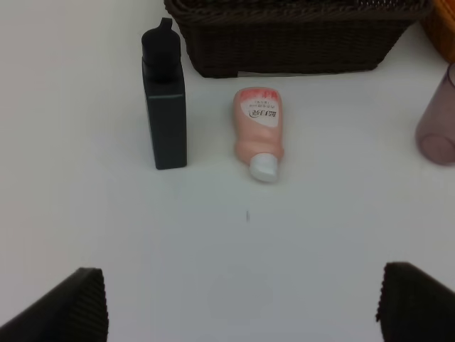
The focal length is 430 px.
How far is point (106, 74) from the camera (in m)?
0.52
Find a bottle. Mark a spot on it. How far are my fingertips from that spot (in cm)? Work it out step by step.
Where the fingertips would meet: at (243, 279), depth ≈ 12.4 cm
Bottle: at (165, 107), depth ≈ 37.5 cm
Forward = object depth − fingertip depth = 37.5 − 12.4 = 25.1 cm
Right of the fingertips ≈ -6.1 cm
Down from the fingertips ≈ -8.8 cm
Straight-line distance = √(forward² + right² + down²) = √(25.1² + (-6.1)² + (-8.8)²) = 27.3 cm
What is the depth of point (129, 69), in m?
0.53
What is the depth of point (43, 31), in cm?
55.5
